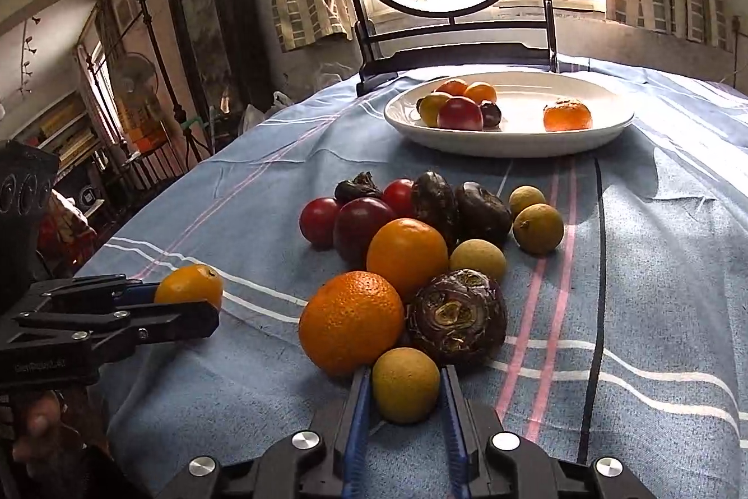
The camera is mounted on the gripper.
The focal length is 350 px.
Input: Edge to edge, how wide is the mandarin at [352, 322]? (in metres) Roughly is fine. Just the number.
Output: 0.04
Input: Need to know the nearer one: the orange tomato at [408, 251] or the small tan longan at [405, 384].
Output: small tan longan
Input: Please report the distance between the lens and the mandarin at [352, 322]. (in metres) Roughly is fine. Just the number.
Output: 0.12
